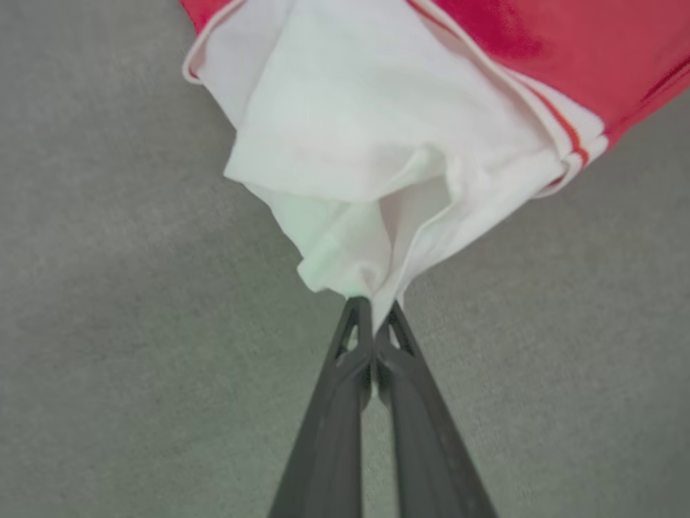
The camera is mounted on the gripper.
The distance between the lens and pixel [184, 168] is 17.2 centimetres.
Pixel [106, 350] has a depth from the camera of 17.2 centimetres.
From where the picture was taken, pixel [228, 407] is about 17.2 centimetres away.
